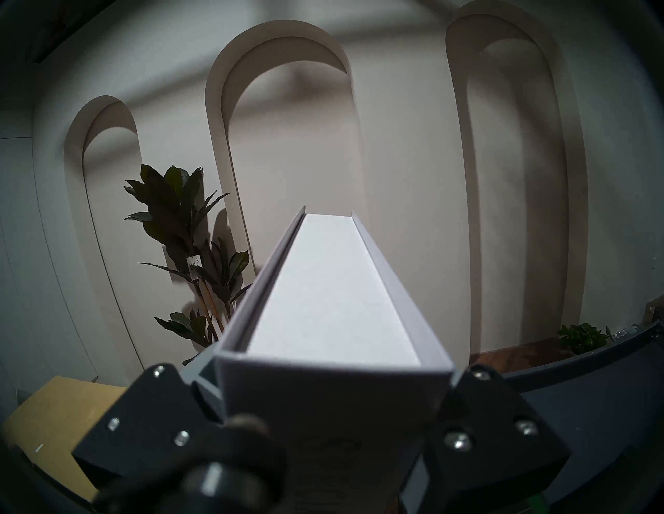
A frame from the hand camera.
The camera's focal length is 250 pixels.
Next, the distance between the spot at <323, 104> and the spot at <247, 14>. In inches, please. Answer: 25.7 in.
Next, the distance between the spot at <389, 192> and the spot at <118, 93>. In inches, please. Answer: 69.9 in.
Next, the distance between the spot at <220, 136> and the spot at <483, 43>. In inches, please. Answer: 65.3 in.
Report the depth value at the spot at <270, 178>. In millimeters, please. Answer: 1514 mm.
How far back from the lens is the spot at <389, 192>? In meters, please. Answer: 1.287 m.
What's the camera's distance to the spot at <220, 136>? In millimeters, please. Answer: 1397 mm.
